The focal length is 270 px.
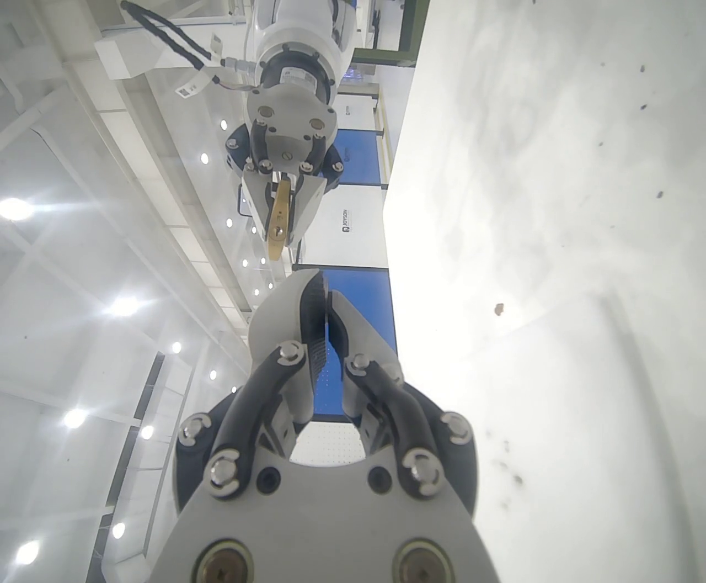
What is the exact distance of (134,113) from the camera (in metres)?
3.64

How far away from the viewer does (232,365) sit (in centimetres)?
627.0

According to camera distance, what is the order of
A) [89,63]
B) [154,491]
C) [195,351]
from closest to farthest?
1. [89,63]
2. [154,491]
3. [195,351]

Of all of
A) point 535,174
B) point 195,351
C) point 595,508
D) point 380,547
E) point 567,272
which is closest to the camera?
point 380,547

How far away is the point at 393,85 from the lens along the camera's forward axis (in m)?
3.53

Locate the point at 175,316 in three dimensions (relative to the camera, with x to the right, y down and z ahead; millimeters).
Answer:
(-3070, 416, 5029)

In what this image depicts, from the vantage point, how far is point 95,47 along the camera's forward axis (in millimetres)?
2978

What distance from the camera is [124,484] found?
3.76 metres

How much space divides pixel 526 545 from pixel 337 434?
2.03 m

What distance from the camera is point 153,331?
15.192 feet

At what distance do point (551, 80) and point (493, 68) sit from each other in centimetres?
10.7

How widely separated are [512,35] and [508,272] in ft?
0.74

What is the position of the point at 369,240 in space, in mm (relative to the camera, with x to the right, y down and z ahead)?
(407, -616, 3045)

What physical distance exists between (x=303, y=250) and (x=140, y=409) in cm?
397.9

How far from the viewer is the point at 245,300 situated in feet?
20.19

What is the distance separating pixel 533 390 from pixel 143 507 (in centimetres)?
596.2

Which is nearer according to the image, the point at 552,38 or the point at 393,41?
the point at 552,38

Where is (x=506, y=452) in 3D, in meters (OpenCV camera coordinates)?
(0.144, 0.132, 0.211)

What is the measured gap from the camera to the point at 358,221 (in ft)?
10.45

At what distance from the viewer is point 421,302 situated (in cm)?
45.5

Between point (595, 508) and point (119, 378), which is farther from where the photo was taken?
point (119, 378)

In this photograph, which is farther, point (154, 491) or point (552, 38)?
point (154, 491)

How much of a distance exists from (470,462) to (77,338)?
16.475 ft
